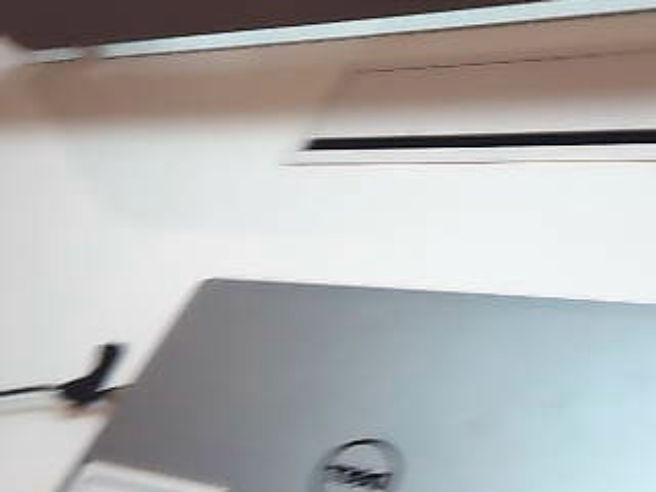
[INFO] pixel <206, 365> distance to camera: 51.1 cm
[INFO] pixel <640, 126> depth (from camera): 55.6 cm
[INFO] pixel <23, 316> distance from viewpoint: 65.0 cm
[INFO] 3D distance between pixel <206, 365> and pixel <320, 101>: 27.9 cm
